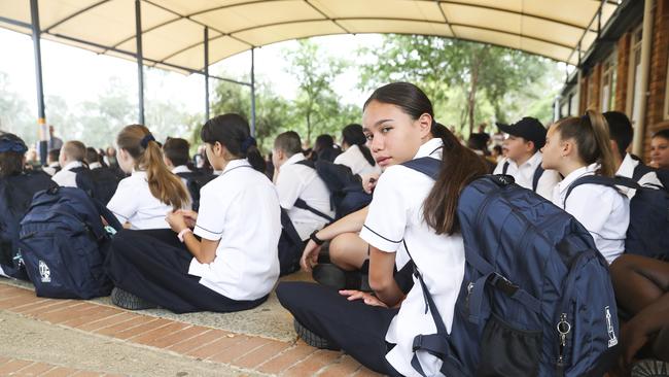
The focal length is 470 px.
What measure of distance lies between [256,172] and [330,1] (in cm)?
727

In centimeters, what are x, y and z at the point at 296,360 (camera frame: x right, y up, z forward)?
(-18, -83, 229)

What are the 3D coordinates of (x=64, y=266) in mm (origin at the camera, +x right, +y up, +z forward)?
(-1799, -518, 3148)

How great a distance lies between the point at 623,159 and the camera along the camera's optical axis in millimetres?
3406

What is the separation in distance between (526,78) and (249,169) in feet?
77.1

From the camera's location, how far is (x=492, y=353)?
4.96ft

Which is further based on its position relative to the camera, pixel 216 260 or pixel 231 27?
pixel 231 27

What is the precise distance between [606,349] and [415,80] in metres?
16.5

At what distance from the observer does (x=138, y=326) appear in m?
2.73

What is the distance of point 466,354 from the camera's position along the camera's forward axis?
1.62 metres

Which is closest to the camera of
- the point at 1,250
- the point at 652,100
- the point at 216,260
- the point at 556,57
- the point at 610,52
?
the point at 216,260

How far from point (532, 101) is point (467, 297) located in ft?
114

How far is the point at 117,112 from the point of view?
29625mm

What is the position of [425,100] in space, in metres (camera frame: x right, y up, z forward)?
(0.36, 0.35, 1.87)

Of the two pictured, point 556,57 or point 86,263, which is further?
point 556,57

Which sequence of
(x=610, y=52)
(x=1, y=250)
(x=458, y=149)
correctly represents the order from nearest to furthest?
(x=458, y=149) < (x=1, y=250) < (x=610, y=52)

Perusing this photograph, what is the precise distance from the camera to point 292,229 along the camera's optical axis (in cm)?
333

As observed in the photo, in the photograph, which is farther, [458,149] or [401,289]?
[401,289]

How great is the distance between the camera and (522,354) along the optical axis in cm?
149

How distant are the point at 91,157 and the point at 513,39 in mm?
8670

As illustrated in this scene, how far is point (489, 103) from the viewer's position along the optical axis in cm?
2275

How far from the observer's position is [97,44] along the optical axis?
966 centimetres

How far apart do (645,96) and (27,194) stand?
21.6 ft
